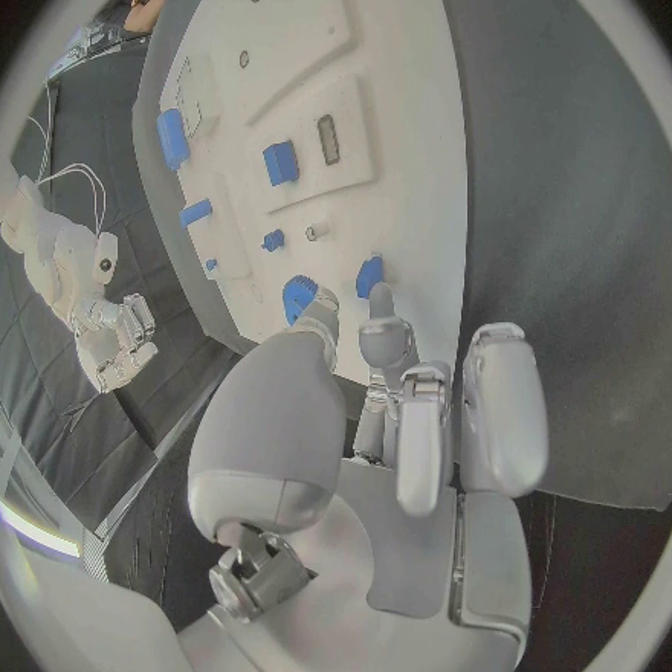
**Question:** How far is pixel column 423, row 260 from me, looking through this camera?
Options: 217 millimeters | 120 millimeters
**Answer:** 120 millimeters

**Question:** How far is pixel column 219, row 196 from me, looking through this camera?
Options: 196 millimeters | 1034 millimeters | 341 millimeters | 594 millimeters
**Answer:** 196 millimeters

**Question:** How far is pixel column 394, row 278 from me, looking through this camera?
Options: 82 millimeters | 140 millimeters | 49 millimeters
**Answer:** 140 millimeters

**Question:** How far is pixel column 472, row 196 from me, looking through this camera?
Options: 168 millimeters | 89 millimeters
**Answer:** 89 millimeters

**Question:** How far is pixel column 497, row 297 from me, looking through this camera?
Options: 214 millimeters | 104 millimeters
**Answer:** 104 millimeters

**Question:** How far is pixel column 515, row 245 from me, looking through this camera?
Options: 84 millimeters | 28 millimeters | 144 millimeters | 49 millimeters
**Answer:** 84 millimeters

